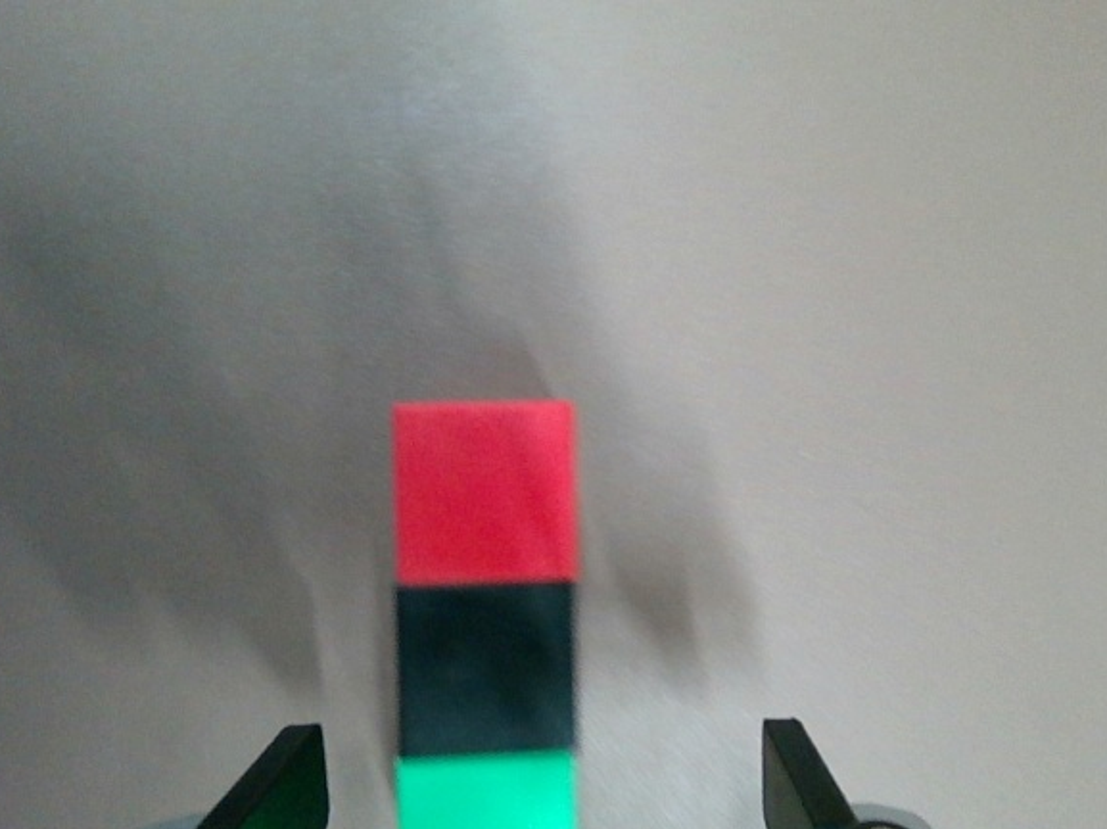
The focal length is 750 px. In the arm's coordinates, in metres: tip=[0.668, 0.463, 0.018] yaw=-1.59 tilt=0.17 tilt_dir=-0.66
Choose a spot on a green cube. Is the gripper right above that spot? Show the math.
Green cube: at (488, 820)
Where the gripper would land: (544, 733)
Gap right in the picture ≈ -0.012 m
Gap up in the picture ≈ -0.007 m
Picture right, in the arm's axes = (cos(yaw), sin(yaw)) = (cos(-1.59), sin(-1.59)) = (-0.019, -1.000)
Picture up, in the arm's axes = (-sin(yaw), cos(yaw)) = (1.000, -0.019)
Move = gap right * picture right + gap up * picture up = -0.012 * (-0.019, -1.000) + (-0.007) * (1.000, -0.019) = (-0.007, 0.012) m
Target = tip + move = (0.668, 0.463) + (-0.007, 0.012) = (0.661, 0.475) m
Distance to move = sqrt((-0.007)^2 + 0.012^2) = 0.014 m
Lined up (within 0.02 m)? 0.014 < 0.02, so yes
